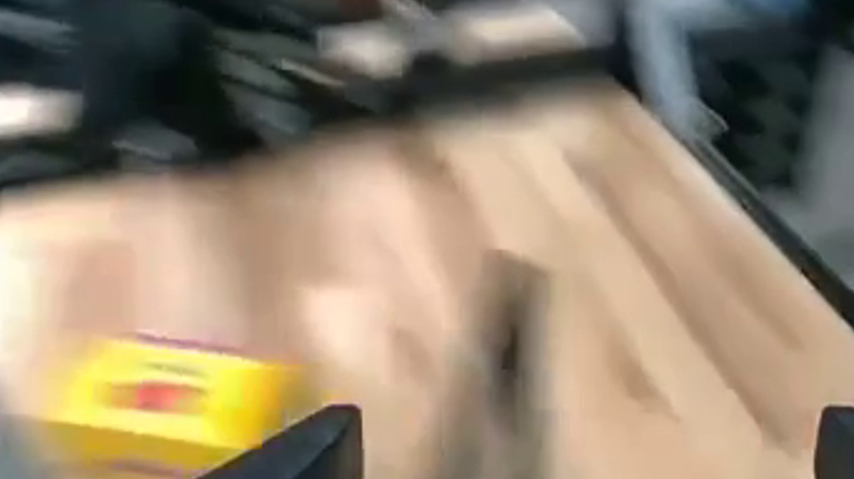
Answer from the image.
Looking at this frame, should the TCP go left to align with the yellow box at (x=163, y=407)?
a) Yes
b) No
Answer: a
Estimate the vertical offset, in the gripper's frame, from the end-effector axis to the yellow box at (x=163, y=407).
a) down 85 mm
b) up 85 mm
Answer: a
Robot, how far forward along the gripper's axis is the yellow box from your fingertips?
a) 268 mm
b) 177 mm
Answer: b
